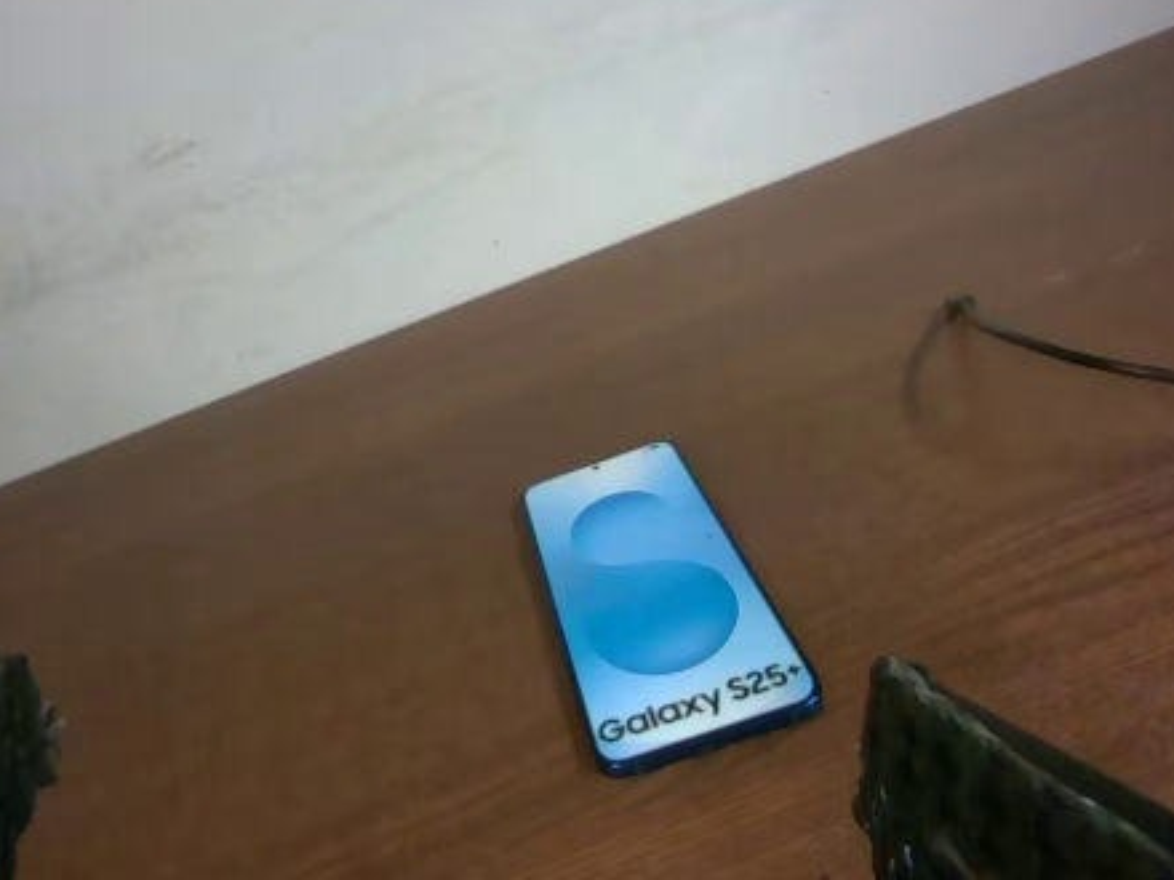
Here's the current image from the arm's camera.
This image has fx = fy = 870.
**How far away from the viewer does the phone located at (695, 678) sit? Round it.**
29 centimetres.

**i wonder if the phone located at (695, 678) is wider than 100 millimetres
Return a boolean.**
False

